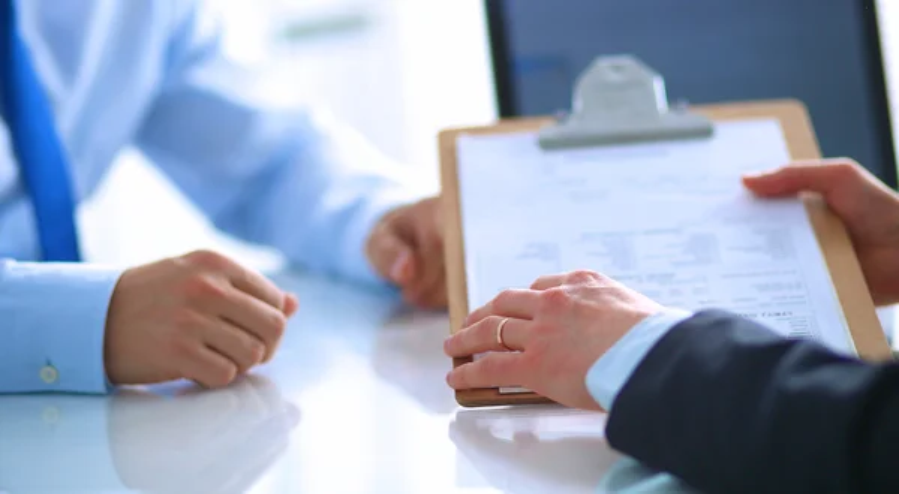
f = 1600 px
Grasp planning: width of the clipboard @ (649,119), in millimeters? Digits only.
246
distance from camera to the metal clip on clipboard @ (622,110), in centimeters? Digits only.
98.1
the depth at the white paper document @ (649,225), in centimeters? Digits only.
90.0
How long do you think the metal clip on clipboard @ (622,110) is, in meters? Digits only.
0.102
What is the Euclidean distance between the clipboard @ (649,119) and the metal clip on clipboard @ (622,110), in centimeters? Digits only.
1.8
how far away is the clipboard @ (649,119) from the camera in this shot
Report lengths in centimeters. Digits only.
97.5
